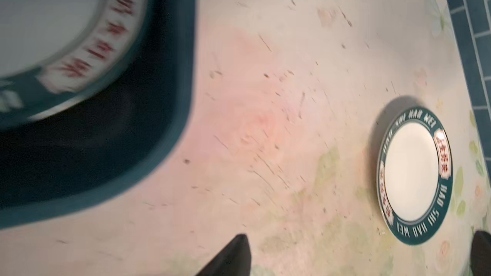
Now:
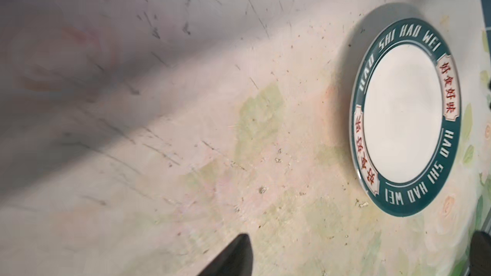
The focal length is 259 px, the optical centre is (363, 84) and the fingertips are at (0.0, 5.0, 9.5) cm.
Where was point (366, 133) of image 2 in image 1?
[385, 181]
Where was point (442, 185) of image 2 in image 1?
[438, 227]
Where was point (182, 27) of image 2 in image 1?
[298, 115]
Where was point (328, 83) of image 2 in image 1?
[363, 147]
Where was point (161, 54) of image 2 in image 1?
[289, 128]
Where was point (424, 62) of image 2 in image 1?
[425, 135]
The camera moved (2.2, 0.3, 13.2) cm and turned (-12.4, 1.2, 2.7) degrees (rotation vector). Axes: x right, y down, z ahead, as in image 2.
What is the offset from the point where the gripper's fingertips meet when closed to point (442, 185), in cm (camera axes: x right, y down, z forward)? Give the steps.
Match in image 1: (438, 227)
Lens distortion: small, but non-square pixels can throw off triangulation
Depth ≈ 29.5 cm
Right of the camera ≈ 9.0 cm
Down from the camera ≈ 10.8 cm
From the fingertips = (right, down, depth) - fingertips = (9.0, 10.8, 29.5) - (0.0, 5.0, 9.5) = (9.0, 5.8, 20.0) cm
Is that point where the fingertips would close? no
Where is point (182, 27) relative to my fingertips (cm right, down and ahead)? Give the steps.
Match in image 1: (298, 115)
Lens distortion: small
With the camera's turn undone = (298, 115) rotated by (12.4, -1.2, -2.7) degrees = (293, 62)
Disparity in x = 293 - 182 = 111 px
Pixels from centre = 293 - 363 = -70 px
Depth = (focal length · move right - pixels from centre · move ahead) / disparity = (259 · 2.2 - (-70) · 13.2) / 111 = (569.8 - (-924)) / 111 = 1493.8 / 111 = 13.5 cm
Right of the camera ≈ -9.5 cm
Down from the camera ≈ -2.8 cm
From the fingertips = (right, down, depth) - fingertips = (-9.5, -2.8, 13.5) - (0.0, 5.0, 9.5) = (-9.5, -7.8, 4.0) cm
Is that point where the fingertips would close? no
